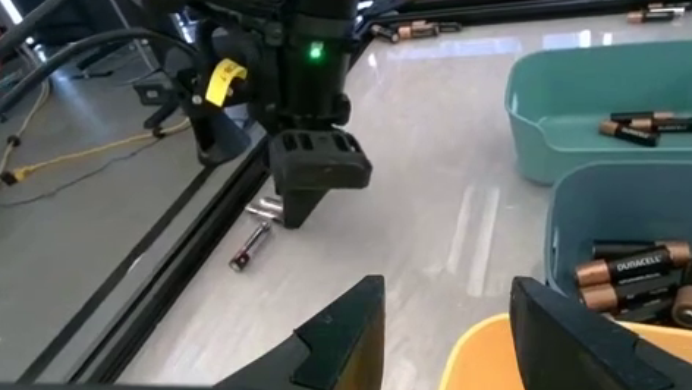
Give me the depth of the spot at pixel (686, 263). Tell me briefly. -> Around 0.8 ft.
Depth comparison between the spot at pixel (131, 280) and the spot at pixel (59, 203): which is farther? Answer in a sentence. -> I think the spot at pixel (59, 203).
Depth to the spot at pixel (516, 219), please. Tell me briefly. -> Depth: 1.0 ft.
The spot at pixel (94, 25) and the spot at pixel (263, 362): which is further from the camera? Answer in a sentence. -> I think the spot at pixel (94, 25).
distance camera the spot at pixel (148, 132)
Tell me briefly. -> Approximately 9.0 ft.
